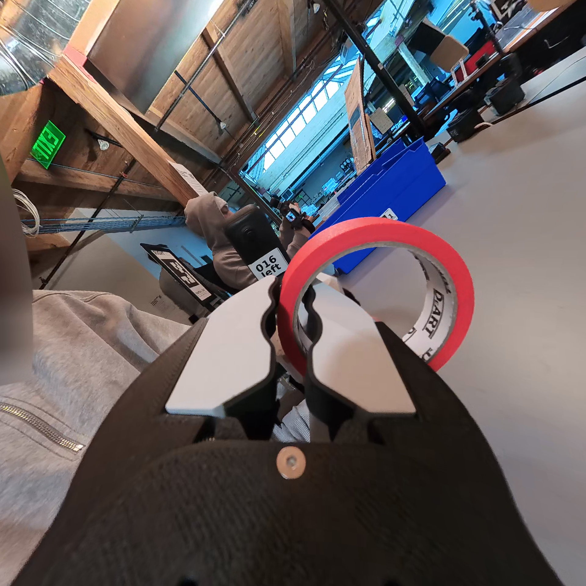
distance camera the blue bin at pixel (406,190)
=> 0.485 meters, roughly.
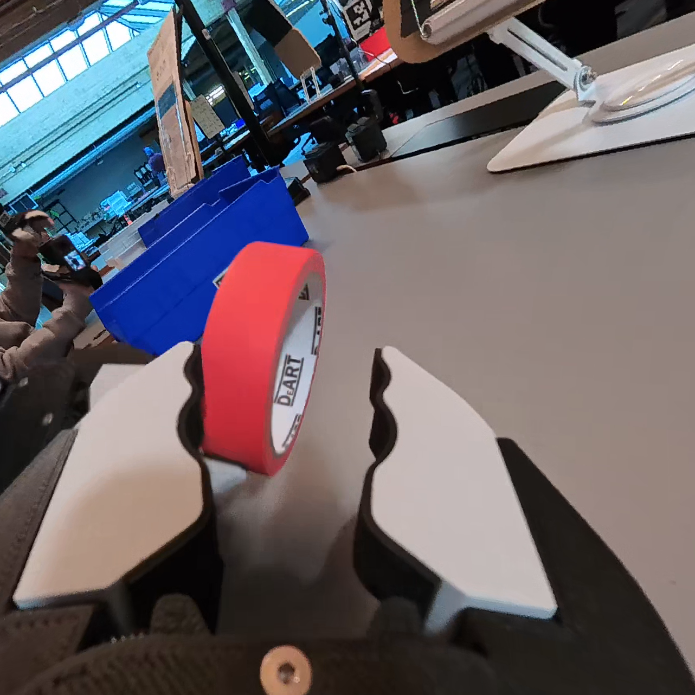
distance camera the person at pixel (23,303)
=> 0.941 meters, roughly.
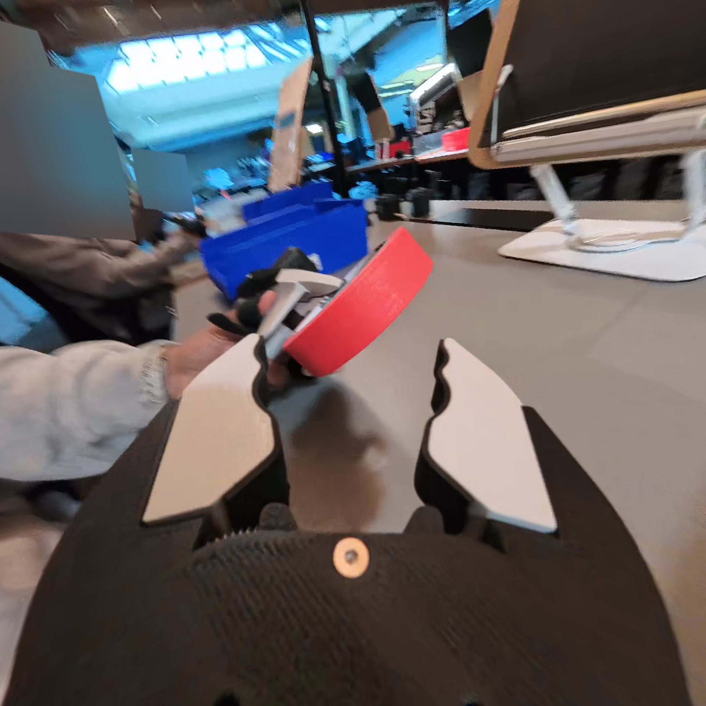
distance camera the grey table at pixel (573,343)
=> 0.264 meters, roughly.
